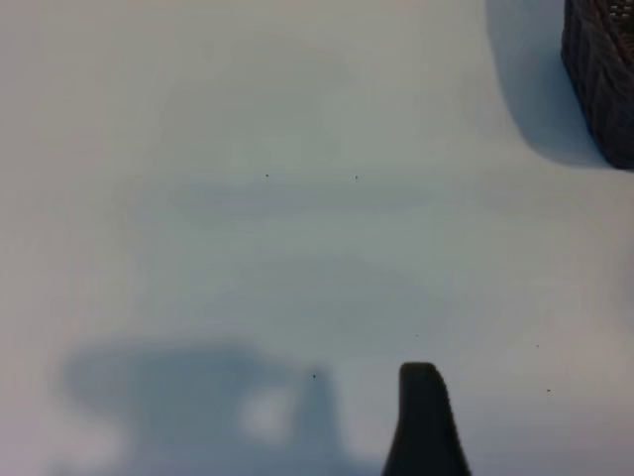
Can you see the basket? yes
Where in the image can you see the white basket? I can't tell, because I don't see any white basket.
